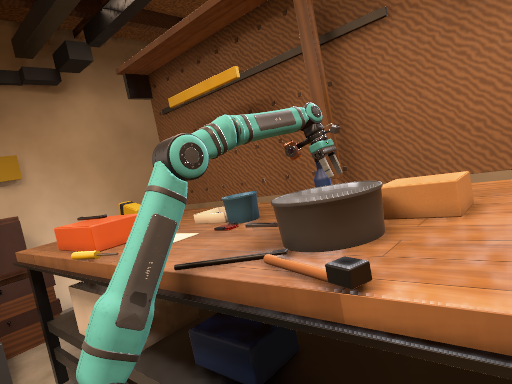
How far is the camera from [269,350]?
1112mm

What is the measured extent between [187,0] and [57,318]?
326.6 cm

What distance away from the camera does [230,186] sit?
2.381 metres

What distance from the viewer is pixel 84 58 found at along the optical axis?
3283 millimetres

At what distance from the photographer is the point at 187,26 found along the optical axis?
79.83 inches

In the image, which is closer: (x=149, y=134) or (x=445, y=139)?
(x=445, y=139)

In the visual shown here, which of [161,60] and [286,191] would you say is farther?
[161,60]

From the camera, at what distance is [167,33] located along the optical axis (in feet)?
6.993

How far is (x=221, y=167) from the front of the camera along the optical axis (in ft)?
7.890

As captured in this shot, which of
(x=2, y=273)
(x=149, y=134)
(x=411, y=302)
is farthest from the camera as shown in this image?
(x=149, y=134)

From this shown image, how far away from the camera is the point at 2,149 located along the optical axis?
10.659 feet

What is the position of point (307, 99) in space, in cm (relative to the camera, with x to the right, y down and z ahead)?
(27.9, -50.2, 185.2)

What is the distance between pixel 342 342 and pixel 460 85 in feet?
3.645

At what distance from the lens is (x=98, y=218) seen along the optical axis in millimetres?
1570

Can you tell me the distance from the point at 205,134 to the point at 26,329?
2745 millimetres

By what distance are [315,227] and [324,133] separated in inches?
19.27

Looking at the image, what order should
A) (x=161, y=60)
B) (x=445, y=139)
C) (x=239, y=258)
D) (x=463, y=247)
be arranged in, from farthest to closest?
1. (x=161, y=60)
2. (x=445, y=139)
3. (x=239, y=258)
4. (x=463, y=247)

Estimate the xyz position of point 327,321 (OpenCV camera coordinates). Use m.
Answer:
(0.126, 0.228, 0.600)

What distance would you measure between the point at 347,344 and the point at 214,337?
1.550ft

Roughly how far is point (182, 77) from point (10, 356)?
2.488 meters

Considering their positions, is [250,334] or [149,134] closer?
[250,334]

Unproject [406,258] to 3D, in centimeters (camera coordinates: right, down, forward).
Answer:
(29.8, 13.2, 67.5)

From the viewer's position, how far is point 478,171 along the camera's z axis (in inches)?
54.88
